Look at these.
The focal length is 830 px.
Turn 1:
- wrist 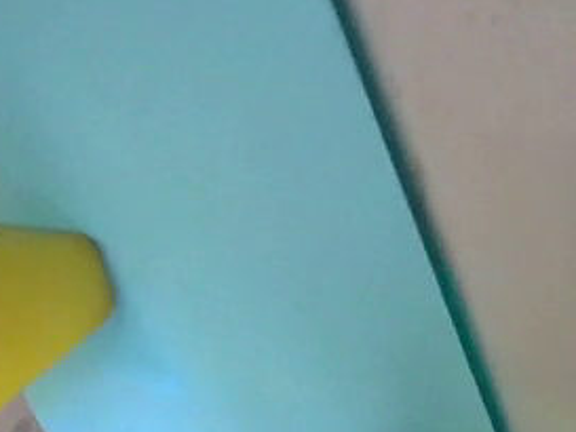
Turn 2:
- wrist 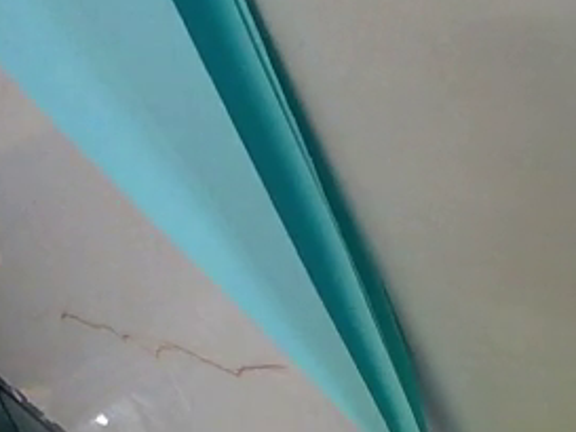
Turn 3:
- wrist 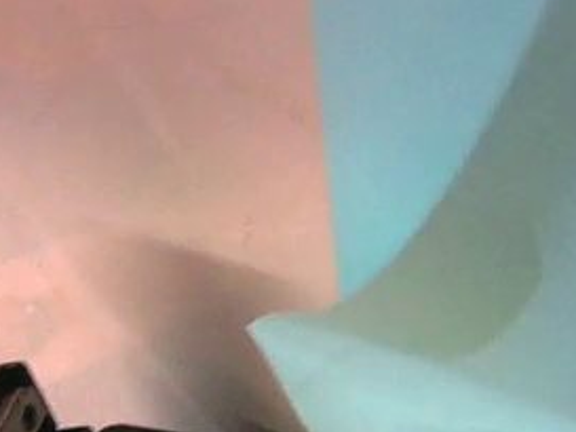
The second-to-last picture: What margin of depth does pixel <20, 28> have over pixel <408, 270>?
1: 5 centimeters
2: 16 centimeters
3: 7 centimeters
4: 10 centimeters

1: 5 centimeters

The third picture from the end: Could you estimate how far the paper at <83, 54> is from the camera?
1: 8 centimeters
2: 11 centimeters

2: 11 centimeters

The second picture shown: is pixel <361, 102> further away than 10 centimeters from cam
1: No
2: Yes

1: No

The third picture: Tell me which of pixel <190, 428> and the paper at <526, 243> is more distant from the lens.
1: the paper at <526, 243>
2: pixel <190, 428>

2: pixel <190, 428>

